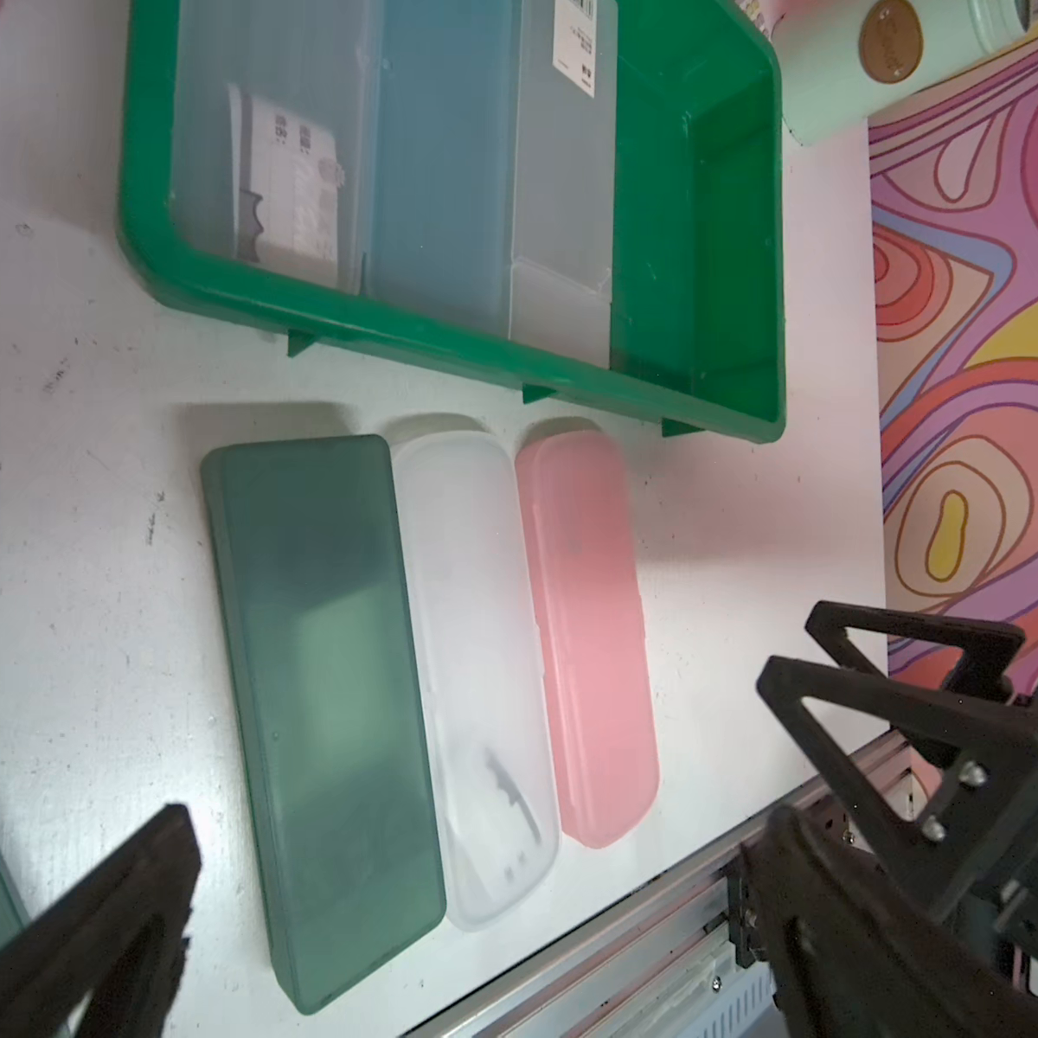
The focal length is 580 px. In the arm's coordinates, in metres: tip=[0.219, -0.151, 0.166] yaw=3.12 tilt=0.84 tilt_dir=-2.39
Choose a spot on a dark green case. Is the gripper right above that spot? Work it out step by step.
Dark green case: pixel (301, 502)
Spot straight below the gripper: (216, 684)
Offset right in the image ≈ 0.022 m
Offset up in the image ≈ 0.062 m
Image right, in the arm's axes = (cos(yaw), sin(yaw)) = (cos(3.12), sin(3.12)) = (-1.000, 0.022)
Image up, in the arm's axes = (-sin(yaw), cos(yaw)) = (-0.022, -1.000)
Move = offset right · image right + offset up · image up = 0.022 · (-1.000, 0.022) + 0.062 · (-0.022, -1.000) = (-0.023, -0.062) m
New position = tip + move = (0.219, -0.151) + (-0.023, -0.062) = (0.196, -0.213) m
Length of the move = √((-0.023)² + (-0.062)²) = 0.066 m
Lined up (within 0.02 m)? 0.066 ≥ 0.02, so no
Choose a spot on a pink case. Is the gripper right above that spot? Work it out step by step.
Pink case: pixel (572, 470)
Spot straight below the gripper: (216, 684)
Offset right in the image ≈ 0.176 m
Offset up in the image ≈ 0.088 m
Image right, in the arm's axes = (cos(yaw), sin(yaw)) = (cos(3.12), sin(3.12)) = (-1.000, 0.022)
Image up, in the arm's axes = (-sin(yaw), cos(yaw)) = (-0.022, -1.000)
Move = offset right · image right + offset up · image up = 0.176 · (-1.000, 0.022) + 0.088 · (-0.022, -1.000) = (-0.178, -0.084) m
New position = tip + move = (0.219, -0.151) + (-0.178, -0.084) = (0.041, -0.235) m
Length of the move = √((-0.178)² + (-0.084)²) = 0.197 m
Lined up (within 0.02 m)? 0.197 ≥ 0.02, so no
